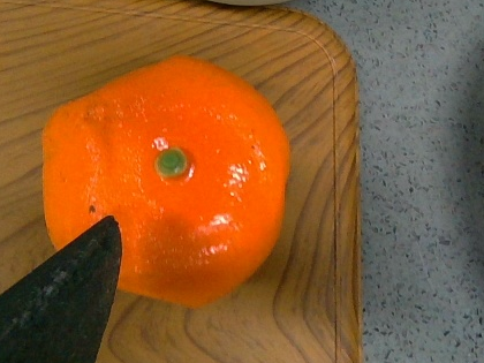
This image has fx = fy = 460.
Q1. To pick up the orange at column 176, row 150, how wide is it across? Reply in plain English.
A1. The orange at column 176, row 150 is approximately 6.6 centimeters in width.

